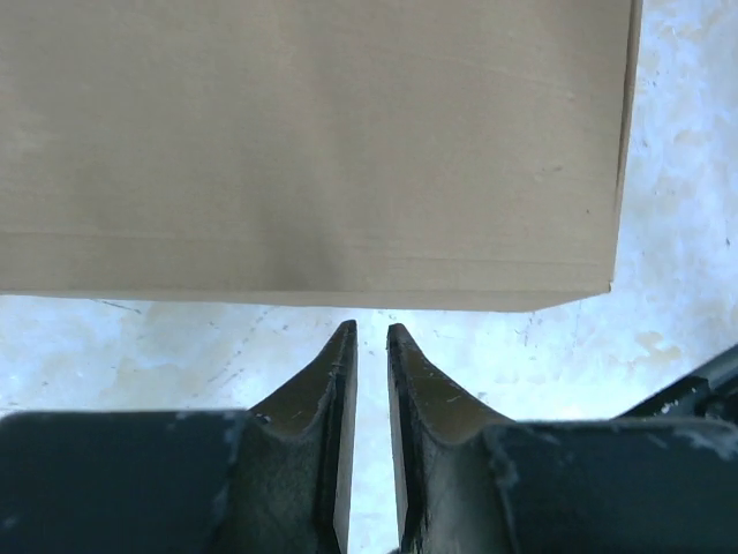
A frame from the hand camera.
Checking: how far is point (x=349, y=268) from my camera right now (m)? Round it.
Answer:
Somewhere near 0.17 meters.
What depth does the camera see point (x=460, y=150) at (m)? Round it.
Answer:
0.18 meters or so.
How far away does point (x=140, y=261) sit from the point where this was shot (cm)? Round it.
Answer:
It's about 15 centimeters away.
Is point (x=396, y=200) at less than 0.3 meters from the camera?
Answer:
Yes.
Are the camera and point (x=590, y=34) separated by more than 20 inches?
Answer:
No.
